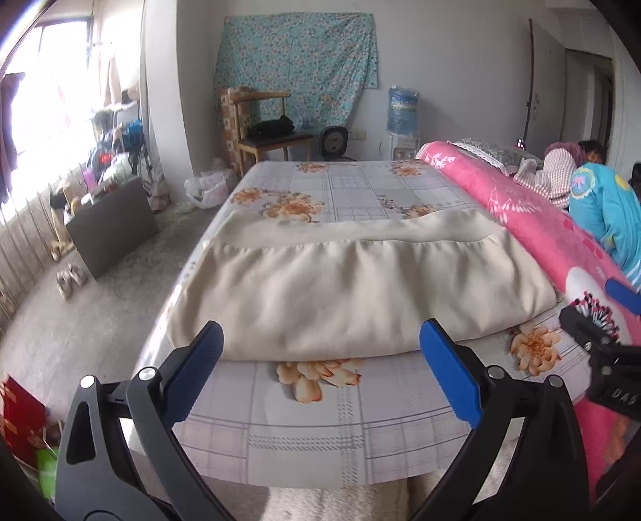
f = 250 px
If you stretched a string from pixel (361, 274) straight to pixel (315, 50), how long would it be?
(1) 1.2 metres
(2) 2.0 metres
2
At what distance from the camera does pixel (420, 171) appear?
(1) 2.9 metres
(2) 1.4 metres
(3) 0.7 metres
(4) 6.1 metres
3
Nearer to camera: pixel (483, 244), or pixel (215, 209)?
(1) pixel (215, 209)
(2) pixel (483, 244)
2
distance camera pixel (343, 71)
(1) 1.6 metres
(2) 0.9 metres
1
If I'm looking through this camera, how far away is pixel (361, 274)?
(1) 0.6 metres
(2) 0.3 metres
2
